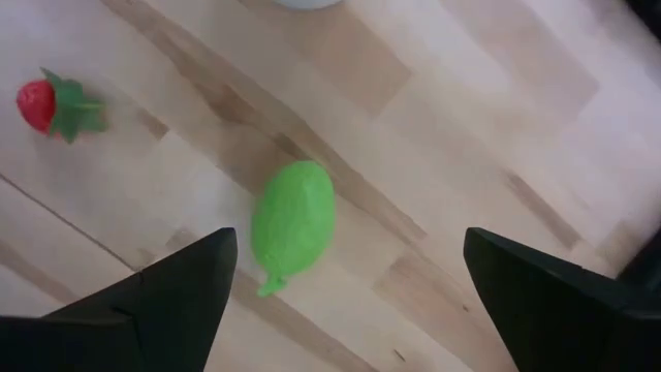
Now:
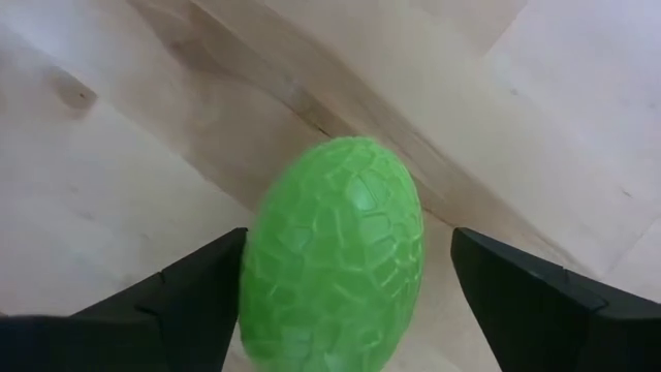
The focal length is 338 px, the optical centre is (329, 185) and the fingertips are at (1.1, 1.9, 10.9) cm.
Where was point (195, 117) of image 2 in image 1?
[223, 143]
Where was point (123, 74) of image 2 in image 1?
[184, 118]
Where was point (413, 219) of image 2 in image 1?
[330, 197]
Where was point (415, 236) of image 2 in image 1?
[332, 205]
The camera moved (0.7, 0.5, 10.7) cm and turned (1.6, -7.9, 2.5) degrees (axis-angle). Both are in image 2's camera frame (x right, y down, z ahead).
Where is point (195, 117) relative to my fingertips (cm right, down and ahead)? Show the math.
Match in image 1: (223, 143)
Lens distortion: small
Corrected for the turn = (223, 143) rotated by (-1.6, 7.9, -2.5) degrees = (271, 157)
Disparity in x = 271 - 195 = 76 px
Pixels from centre = 271 - 329 = -58 px
Depth = (focal length · move right - pixels from centre · move ahead) / disparity = (338 · 0.7 - (-58) · 10.7) / 76 = (236.6 - (-620.6)) / 76 = 857.2 / 76 = 11.3 cm
Right of the camera = (x - centre x) · depth / focal length = (195 - 329) · 11.3 / 338 = -4.5 cm
Down from the camera = (y - centre y) · depth / focal length = (117 - 185) · 11.3 / 338 = -2.3 cm
Offset = (right, down, depth) - fingertips = (-4.5, -2.3, 11.3) - (1.1, 1.9, 10.9) = (-5.6, -4.2, 0.4) cm
Between the fingers? no
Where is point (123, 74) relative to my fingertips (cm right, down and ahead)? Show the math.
Match in image 1: (184, 118)
Lens distortion: small
Corrected for the turn = (184, 118) rotated by (-1.6, 7.9, -2.5) degrees = (235, 136)
Disparity in x = 235 - 123 = 112 px
Pixels from centre = 235 - 329 = -94 px
Depth = (focal length · move right - pixels from centre · move ahead) / disparity = (338 · 0.7 - (-94) · 10.7) / 112 = (236.6 - (-1005.8)) / 112 = 1242.4 / 112 = 11.1 cm
Right of the camera = (x - centre x) · depth / focal length = (123 - 329) · 11.1 / 338 = -6.8 cm
Down from the camera = (y - centre y) · depth / focal length = (74 - 185) · 11.1 / 338 = -3.6 cm
Offset = (right, down, depth) - fingertips = (-6.8, -3.6, 11.1) - (1.1, 1.9, 10.9) = (-7.9, -5.5, 0.2) cm
Between the fingers? no
